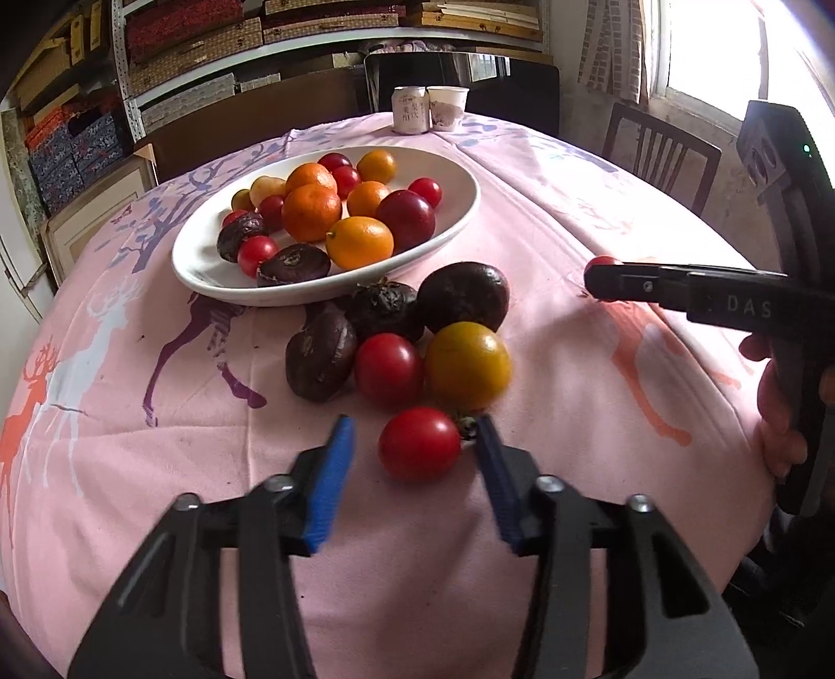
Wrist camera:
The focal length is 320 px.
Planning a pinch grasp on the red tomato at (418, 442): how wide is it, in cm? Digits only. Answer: 3.0
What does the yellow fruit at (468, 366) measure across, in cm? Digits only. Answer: 3.6
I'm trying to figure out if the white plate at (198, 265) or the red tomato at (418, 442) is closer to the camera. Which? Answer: red tomato
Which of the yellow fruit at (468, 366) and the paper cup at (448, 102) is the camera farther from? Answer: paper cup
